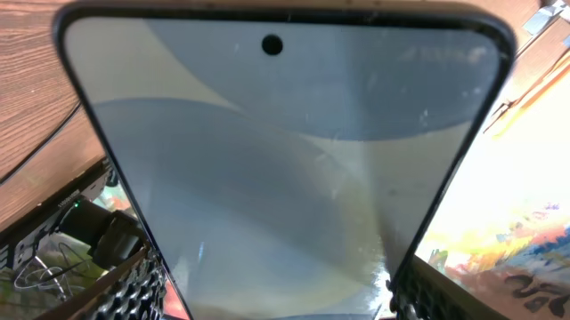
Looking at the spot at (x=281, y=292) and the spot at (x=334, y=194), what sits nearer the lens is the spot at (x=334, y=194).
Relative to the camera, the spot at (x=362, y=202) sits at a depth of 74 millimeters.
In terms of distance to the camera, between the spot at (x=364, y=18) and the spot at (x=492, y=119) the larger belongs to the spot at (x=492, y=119).
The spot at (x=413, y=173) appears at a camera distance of 68 millimeters.
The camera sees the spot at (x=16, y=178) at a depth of 360 millimeters.
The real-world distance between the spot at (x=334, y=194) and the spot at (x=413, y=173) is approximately 19 millimeters.
